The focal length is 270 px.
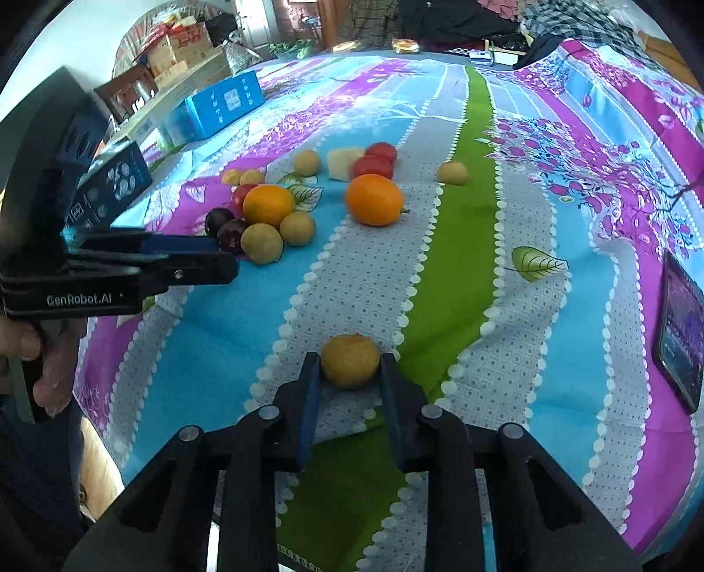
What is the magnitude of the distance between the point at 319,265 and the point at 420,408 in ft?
0.342

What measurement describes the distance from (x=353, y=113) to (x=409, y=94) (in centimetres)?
14.0

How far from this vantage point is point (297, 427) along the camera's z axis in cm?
7.3

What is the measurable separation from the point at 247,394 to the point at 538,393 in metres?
0.142

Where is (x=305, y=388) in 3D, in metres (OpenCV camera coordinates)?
(-0.017, 0.034, 0.092)

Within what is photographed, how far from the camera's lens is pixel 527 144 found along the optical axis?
23.9 cm

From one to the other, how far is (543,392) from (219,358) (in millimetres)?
168

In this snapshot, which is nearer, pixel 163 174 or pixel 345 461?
pixel 345 461

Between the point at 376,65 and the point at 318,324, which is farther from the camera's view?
the point at 376,65

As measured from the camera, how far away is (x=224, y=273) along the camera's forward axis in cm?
14.2

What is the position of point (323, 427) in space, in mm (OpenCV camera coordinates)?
(-13, 59, 109)

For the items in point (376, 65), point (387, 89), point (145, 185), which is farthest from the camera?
point (376, 65)

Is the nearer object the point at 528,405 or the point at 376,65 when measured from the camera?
the point at 528,405

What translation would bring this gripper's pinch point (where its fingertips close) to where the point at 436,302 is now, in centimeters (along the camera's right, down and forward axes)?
(4.1, -3.1, 0.4)

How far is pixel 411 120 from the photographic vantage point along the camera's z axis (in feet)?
0.950

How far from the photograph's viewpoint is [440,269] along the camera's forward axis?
147 millimetres

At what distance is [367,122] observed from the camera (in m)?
0.296

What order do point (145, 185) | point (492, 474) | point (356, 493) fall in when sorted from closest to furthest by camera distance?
point (492, 474), point (356, 493), point (145, 185)

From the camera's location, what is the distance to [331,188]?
19.9 centimetres

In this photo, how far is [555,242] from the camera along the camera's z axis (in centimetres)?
14.9

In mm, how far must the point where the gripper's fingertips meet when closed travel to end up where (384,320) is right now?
27

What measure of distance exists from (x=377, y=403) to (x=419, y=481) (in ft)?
0.134

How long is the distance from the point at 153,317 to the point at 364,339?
0.499 feet

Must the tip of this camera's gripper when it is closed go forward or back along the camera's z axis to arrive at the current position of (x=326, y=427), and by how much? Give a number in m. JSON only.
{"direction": "back", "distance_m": 0.021}

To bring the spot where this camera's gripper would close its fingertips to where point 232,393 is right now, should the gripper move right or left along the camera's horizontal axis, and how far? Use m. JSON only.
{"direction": "left", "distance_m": 0.063}

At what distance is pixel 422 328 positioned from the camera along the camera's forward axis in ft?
0.409

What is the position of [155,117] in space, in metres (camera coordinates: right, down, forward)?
(-0.281, -0.248, 0.243)
